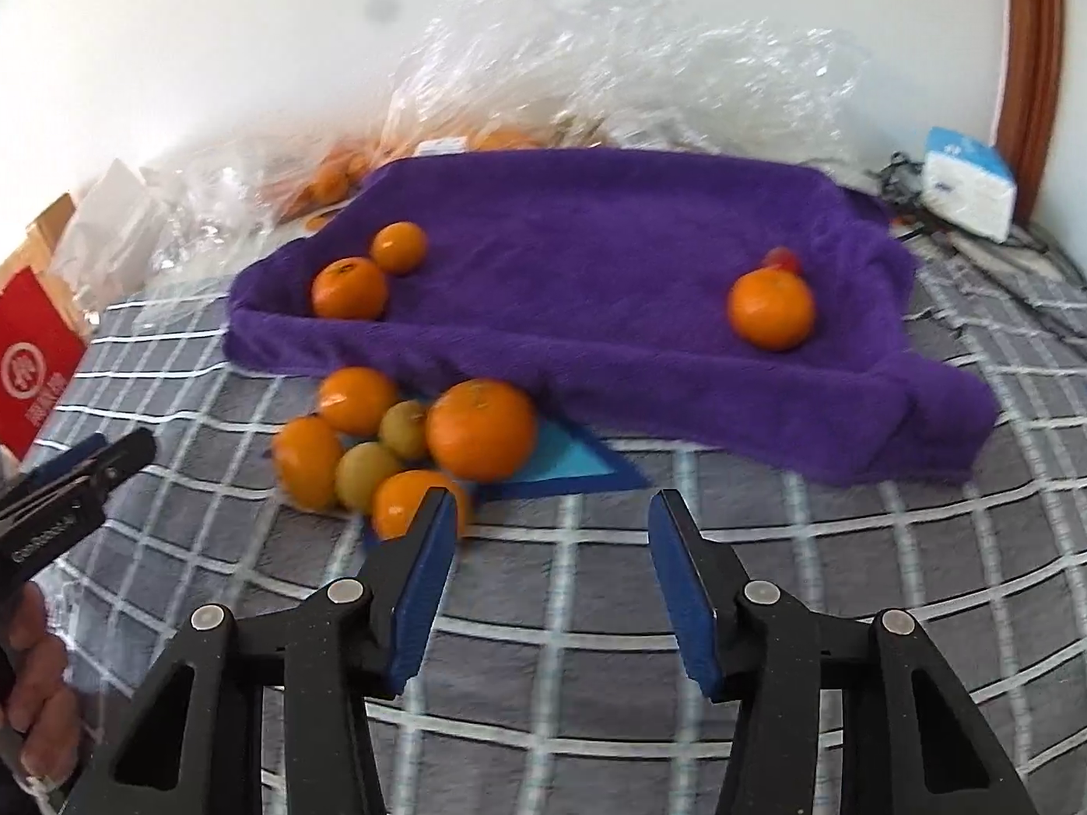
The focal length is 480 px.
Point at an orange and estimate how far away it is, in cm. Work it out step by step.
Location: (484, 425)
Edges: (426, 431), (536, 431)
Span in pixels = 536 - 426 = 110 px
Physical span: about 4.1 cm
Distance = focal length * physical span / span in pixels = 480 * 4.1 / 110 = 17.9 cm
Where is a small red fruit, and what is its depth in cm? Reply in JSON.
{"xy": [782, 257], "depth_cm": 22.5}
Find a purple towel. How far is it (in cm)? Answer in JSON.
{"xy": [579, 278], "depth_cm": 25.8}
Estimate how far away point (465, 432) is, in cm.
16.9
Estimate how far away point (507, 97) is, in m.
0.383
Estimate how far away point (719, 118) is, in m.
0.338
